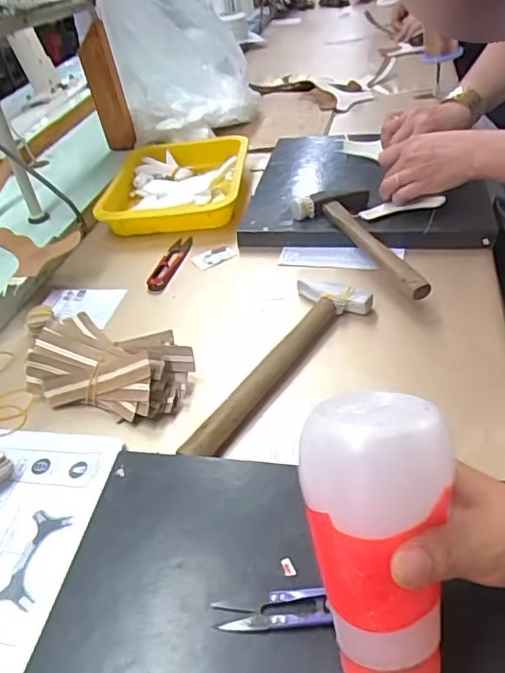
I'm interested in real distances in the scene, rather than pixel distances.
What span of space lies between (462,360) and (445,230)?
0.191m

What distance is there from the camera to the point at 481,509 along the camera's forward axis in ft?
0.840

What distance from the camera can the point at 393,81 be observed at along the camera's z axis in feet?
3.510

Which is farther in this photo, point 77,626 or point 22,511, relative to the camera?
point 22,511

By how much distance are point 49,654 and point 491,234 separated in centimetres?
55.3

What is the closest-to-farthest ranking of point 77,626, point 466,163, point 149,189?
point 77,626 → point 466,163 → point 149,189

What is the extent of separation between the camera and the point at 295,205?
0.651 metres

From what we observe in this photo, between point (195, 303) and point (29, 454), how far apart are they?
0.766ft

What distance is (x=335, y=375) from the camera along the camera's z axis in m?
0.488

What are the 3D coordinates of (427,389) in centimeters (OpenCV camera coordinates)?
(15.3, 4.6, 47.5)

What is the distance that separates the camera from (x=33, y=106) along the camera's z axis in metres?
1.171

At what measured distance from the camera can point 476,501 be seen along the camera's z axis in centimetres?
25.9

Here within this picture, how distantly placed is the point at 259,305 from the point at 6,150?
390 millimetres

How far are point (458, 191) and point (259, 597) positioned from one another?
48.8cm

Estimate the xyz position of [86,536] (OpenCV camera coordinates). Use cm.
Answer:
(-11.4, 13.8, 37.2)

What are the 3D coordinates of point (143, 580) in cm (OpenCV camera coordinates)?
(-6.9, 15.4, 34.2)

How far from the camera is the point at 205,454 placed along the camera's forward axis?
1.368 ft

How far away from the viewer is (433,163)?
604 mm

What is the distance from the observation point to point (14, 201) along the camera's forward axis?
760 mm

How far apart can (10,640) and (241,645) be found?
0.502ft

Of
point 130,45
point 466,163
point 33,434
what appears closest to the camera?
point 33,434

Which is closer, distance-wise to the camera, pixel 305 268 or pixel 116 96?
pixel 305 268

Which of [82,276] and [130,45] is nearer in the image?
[82,276]
